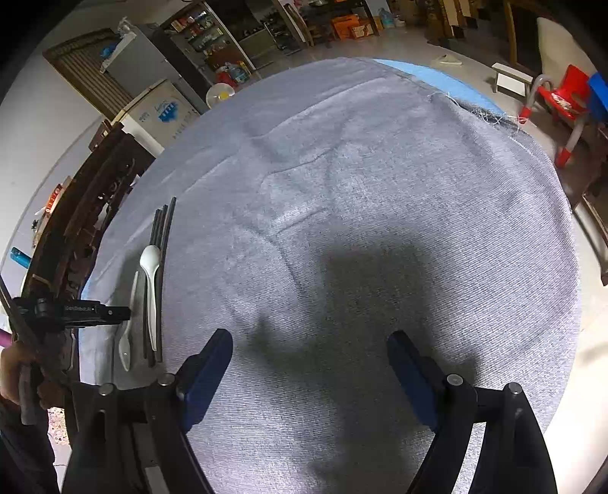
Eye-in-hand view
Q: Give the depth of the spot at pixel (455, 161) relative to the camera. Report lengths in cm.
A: 14.8 cm
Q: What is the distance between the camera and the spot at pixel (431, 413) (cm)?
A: 6.1 cm
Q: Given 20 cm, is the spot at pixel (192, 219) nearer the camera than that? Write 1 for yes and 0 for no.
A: 0
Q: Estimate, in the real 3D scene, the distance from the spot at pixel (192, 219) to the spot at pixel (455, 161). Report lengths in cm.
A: 28.9 cm
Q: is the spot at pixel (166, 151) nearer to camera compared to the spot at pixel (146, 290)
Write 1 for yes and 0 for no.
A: 0
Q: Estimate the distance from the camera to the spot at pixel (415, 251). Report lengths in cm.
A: 13.7 cm
